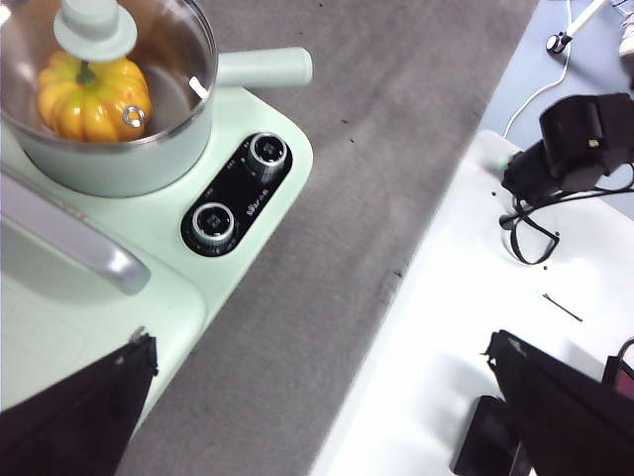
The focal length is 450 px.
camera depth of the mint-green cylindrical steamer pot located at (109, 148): 11 inches
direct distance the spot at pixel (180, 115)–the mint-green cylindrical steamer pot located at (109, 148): 5 inches
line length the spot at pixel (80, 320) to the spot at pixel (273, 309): 7 inches
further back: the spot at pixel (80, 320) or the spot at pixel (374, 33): the spot at pixel (374, 33)
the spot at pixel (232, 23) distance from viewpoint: 20 inches
